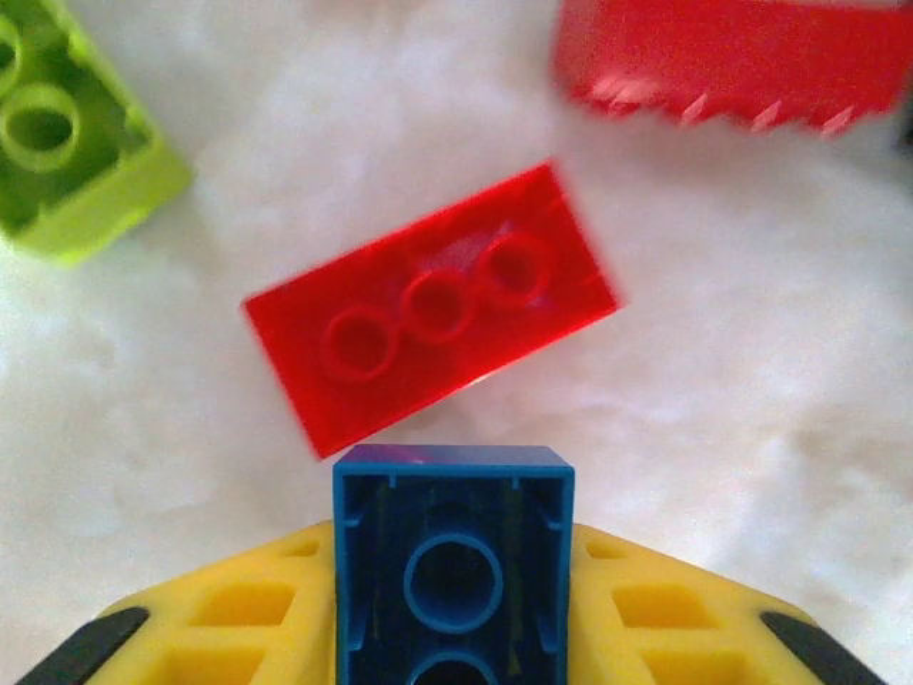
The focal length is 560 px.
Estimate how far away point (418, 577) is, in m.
0.080
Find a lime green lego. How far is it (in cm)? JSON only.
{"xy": [90, 164], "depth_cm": 10.2}
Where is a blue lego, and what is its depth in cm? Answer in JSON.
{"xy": [454, 534], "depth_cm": 7.4}
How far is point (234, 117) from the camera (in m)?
0.122
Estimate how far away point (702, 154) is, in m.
0.134
